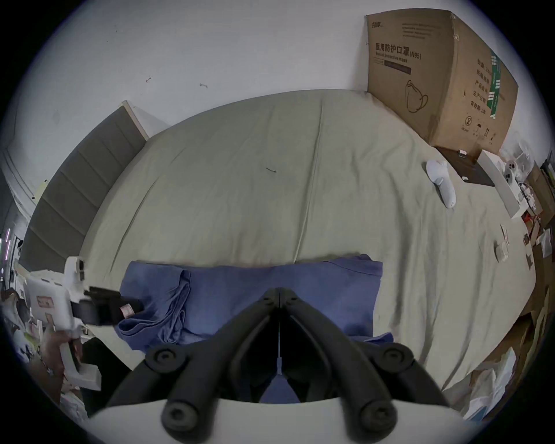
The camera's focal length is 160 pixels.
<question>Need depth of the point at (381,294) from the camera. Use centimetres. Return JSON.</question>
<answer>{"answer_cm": 17.9}</answer>
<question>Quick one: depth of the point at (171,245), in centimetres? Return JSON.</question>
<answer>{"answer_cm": 28.3}</answer>
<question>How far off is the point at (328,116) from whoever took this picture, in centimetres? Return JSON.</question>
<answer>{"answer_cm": 45.8}</answer>
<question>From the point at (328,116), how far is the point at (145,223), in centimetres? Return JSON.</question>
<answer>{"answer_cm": 63.3}</answer>
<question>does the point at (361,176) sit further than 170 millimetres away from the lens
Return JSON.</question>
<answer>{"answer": true}</answer>
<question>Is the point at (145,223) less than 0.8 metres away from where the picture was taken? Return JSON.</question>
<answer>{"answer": true}</answer>
